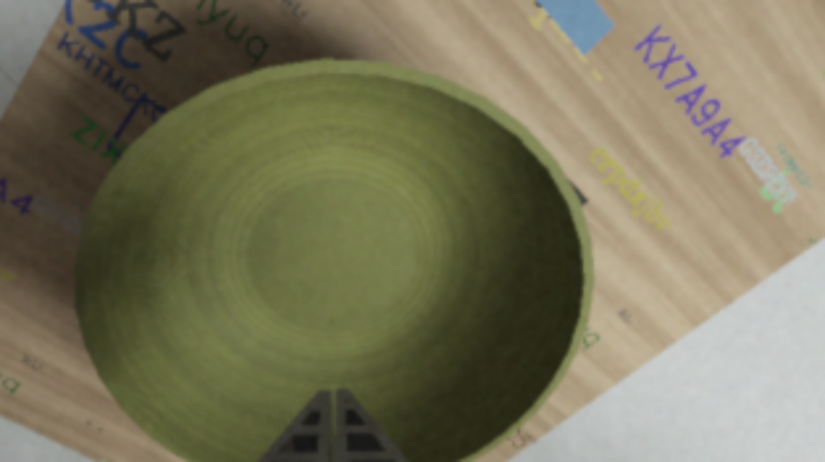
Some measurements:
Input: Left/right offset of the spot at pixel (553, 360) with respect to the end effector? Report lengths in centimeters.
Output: 7.3cm right
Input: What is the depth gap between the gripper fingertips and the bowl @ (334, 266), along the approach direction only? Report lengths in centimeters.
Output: 7.6cm
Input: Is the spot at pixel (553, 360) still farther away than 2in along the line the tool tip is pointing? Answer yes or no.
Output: No
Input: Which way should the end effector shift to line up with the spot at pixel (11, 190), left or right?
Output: Left
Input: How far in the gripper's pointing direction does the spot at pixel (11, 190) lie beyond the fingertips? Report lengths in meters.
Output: 0.077m
